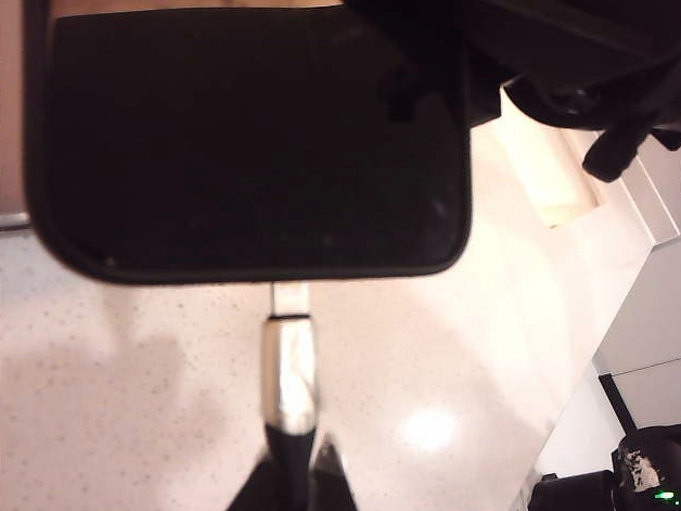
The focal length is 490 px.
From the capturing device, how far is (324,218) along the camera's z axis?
84 millimetres

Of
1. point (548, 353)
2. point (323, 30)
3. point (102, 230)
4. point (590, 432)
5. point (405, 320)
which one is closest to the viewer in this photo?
point (102, 230)

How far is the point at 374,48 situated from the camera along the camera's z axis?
0.091 metres

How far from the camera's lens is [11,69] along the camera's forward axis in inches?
5.96

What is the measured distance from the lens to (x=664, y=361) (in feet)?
6.829

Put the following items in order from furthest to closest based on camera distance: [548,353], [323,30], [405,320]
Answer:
[548,353] → [405,320] → [323,30]

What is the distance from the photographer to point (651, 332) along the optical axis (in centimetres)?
209.4

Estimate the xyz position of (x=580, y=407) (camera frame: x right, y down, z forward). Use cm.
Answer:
(96.3, 60.9, 196.5)

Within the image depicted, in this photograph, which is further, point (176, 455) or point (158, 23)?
point (176, 455)

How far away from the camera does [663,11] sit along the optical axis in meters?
0.094

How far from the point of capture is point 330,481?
0.082m

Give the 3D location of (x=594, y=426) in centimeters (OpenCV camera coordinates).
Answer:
(103.2, 69.6, 198.8)

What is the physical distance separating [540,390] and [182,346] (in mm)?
296

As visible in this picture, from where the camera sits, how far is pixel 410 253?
0.092 metres

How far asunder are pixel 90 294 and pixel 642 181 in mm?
1105

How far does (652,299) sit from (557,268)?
1882mm

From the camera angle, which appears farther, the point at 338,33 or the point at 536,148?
the point at 536,148

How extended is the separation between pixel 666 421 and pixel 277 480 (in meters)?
2.576

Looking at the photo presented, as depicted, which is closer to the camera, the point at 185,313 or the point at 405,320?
the point at 185,313

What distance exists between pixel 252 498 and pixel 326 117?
0.064 meters

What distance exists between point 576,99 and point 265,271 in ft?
0.360

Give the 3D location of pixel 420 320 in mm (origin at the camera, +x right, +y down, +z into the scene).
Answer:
(48, 39, 296)

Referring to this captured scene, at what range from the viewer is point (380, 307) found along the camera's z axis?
10.71 inches
